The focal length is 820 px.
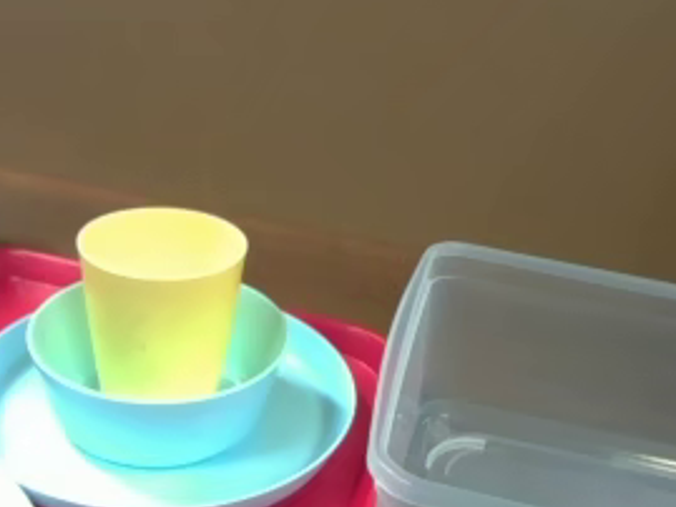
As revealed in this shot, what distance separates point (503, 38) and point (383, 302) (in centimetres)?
19.9

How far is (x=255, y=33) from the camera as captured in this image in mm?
595

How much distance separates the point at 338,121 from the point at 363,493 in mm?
318

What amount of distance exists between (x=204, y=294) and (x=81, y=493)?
9.7 centimetres

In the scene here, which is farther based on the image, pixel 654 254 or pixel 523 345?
pixel 654 254

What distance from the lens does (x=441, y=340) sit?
1.326 ft

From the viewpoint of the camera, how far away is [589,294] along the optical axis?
0.38 meters

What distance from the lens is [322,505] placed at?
36.3 cm

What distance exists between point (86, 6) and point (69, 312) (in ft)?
1.04

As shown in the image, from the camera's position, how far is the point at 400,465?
243mm

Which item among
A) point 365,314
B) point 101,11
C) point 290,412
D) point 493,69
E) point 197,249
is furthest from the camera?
point 101,11

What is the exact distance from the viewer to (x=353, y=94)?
0.60m

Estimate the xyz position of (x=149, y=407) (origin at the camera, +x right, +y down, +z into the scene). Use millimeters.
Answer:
(-76, 63, 334)

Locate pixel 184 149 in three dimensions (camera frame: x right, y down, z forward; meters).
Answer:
(-0.119, -0.081, 0.646)

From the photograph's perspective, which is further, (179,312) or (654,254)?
(654,254)

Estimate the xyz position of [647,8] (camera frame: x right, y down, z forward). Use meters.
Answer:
(0.204, -0.162, 0.528)

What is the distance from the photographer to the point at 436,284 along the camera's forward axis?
37.2 centimetres

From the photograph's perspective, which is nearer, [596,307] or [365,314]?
[596,307]

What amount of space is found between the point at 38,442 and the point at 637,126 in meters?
0.43

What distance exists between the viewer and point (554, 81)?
22.08 inches

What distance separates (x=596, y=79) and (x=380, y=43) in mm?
152

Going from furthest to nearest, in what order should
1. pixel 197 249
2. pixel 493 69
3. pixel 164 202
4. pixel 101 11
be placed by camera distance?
pixel 164 202, pixel 101 11, pixel 493 69, pixel 197 249

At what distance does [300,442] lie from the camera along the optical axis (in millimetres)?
387
